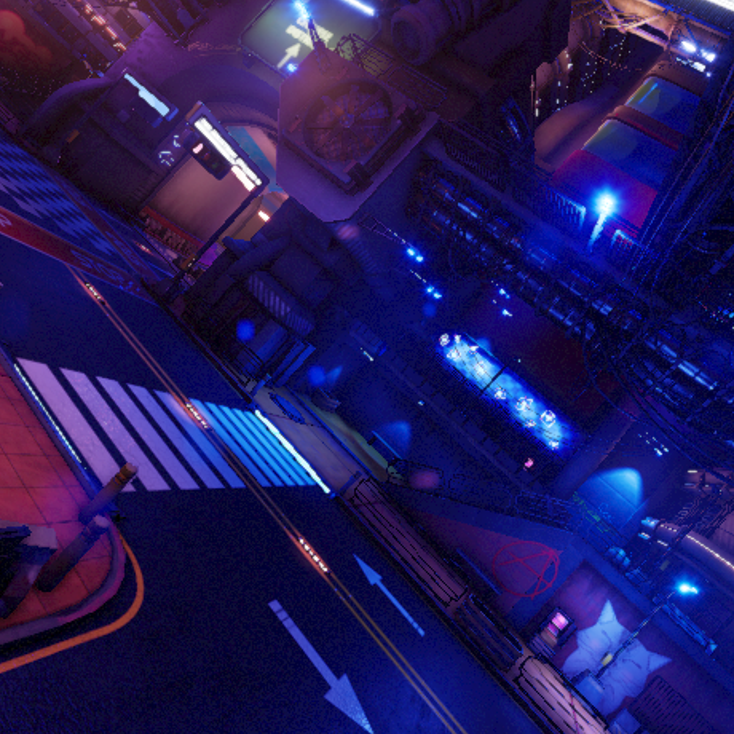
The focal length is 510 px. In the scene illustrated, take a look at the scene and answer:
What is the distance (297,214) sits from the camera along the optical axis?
2666cm

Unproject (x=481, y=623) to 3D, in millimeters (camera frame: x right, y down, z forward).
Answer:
(3674, 8128, 16718)

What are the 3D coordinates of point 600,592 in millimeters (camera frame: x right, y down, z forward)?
(9684, 9258, 21382)

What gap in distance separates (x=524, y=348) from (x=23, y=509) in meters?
34.3

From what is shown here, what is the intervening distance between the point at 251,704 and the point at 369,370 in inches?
1003

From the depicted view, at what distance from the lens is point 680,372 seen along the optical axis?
17.2m

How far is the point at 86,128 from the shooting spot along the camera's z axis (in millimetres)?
32012

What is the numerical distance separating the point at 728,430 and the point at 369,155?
52.4 feet

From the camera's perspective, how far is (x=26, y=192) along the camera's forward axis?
2160 centimetres

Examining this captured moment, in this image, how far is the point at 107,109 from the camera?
32489 millimetres

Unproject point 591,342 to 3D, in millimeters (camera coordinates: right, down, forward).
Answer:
(8482, -974, 18999)

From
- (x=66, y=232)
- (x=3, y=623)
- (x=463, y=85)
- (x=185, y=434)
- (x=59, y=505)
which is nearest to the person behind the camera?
(x=3, y=623)

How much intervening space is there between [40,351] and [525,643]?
66.7 ft

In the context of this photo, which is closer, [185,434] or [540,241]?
[185,434]

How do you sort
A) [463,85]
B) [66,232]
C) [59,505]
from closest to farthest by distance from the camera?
1. [59,505]
2. [66,232]
3. [463,85]

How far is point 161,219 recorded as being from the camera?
3894cm

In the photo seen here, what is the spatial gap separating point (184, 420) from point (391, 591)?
25.9 feet

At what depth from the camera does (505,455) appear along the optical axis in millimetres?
29467

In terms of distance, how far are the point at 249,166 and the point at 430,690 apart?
787 inches

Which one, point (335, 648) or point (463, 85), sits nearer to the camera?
point (335, 648)

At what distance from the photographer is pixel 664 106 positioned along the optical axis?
3816cm

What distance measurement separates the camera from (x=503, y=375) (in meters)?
36.6

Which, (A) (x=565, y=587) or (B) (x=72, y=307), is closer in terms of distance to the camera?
(B) (x=72, y=307)
